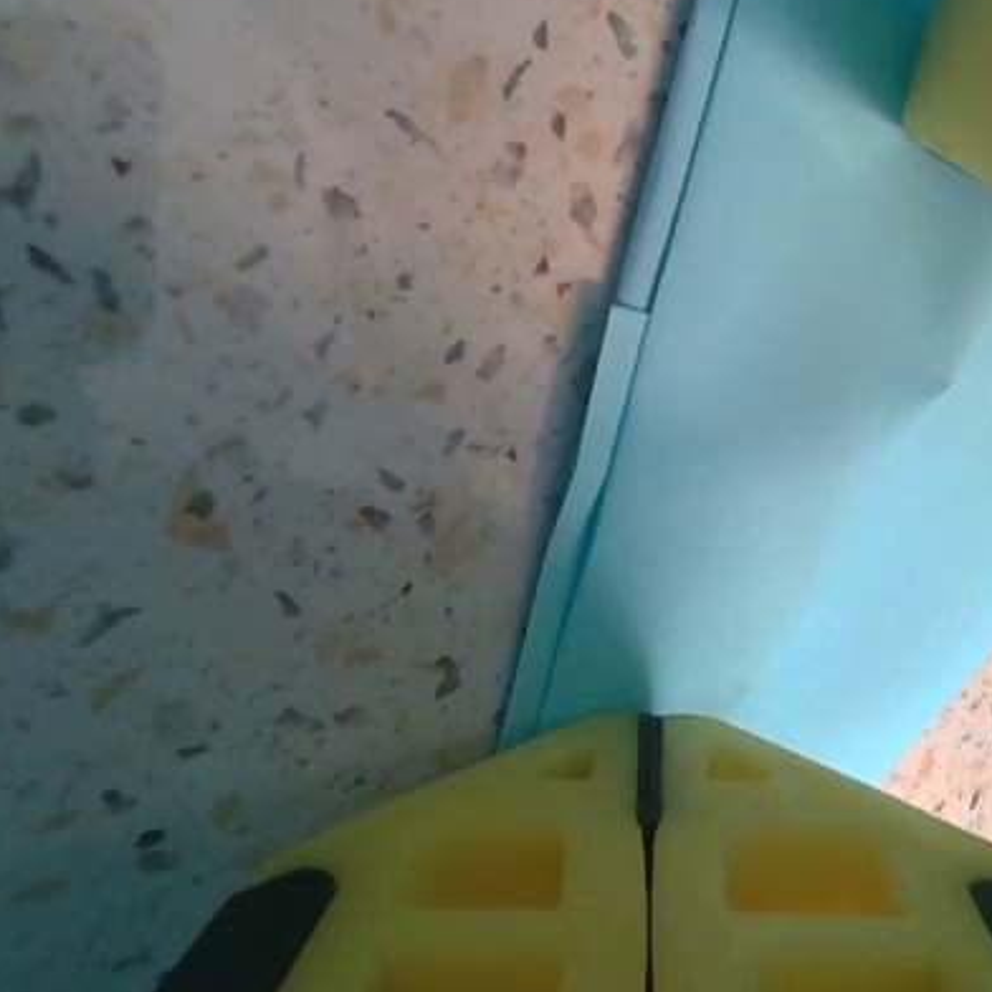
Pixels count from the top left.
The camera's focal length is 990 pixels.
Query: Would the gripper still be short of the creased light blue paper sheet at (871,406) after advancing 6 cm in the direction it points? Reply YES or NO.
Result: NO
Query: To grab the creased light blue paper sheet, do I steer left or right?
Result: right
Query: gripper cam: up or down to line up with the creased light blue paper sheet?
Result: up
